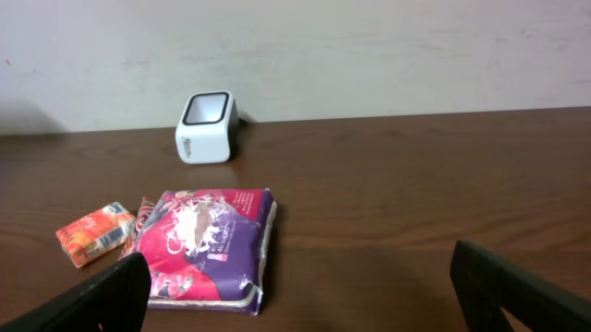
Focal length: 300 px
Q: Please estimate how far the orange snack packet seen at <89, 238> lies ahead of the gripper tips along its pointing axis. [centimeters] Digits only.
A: 18.7
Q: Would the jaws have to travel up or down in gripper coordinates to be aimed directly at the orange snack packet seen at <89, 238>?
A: down
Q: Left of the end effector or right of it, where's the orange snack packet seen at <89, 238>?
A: left
